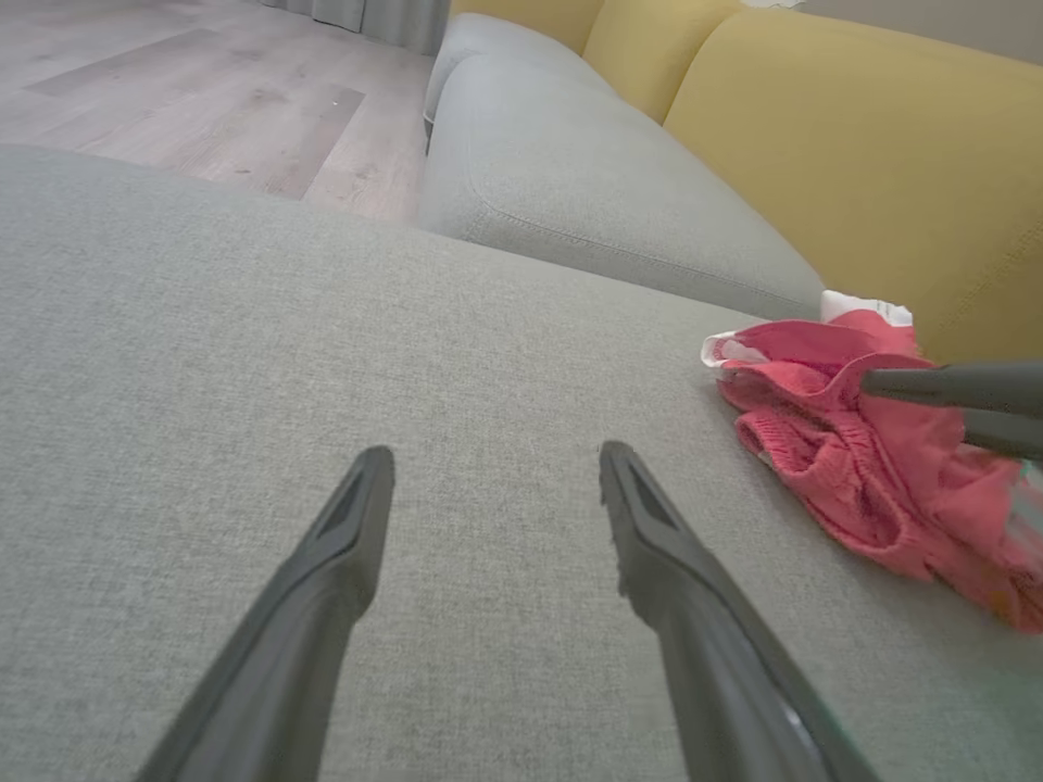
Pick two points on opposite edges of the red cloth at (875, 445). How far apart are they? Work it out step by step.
True size: about 18.4 cm
Opposite edges: (778, 323), (1021, 629)
Apparent size = sqrt((1021 - 778)^2 + (629 - 323)^2) = 391 px
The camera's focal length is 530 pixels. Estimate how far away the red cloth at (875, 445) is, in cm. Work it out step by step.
Depth = focal length * true size / apparent size = 530 * 18.4 / 391 = 24.9 cm
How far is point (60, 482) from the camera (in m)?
0.163
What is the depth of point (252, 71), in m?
1.881
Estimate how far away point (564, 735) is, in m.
0.155
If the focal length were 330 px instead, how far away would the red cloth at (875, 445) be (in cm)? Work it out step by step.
Depth = focal length * true size / apparent size = 330 * 18.4 / 391 = 15.5 cm
